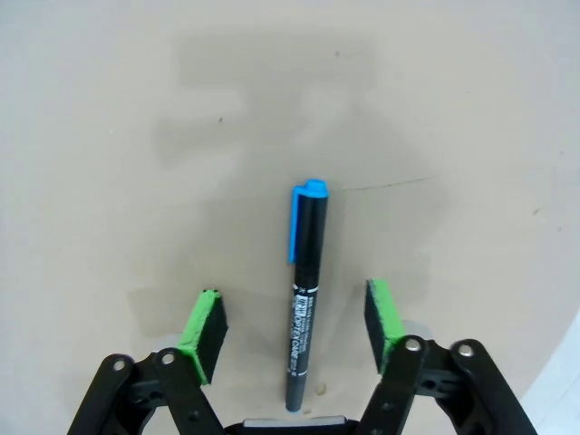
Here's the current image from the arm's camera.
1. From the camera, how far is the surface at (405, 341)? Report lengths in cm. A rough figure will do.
~10 centimeters.
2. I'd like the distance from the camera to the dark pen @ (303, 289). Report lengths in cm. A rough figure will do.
~14 centimeters.
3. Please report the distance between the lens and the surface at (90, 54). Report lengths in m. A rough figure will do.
~0.10 meters.
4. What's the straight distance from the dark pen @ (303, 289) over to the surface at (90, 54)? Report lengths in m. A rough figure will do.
~0.13 meters.
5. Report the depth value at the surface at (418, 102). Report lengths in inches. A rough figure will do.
~5 inches.
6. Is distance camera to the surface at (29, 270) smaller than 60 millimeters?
No.
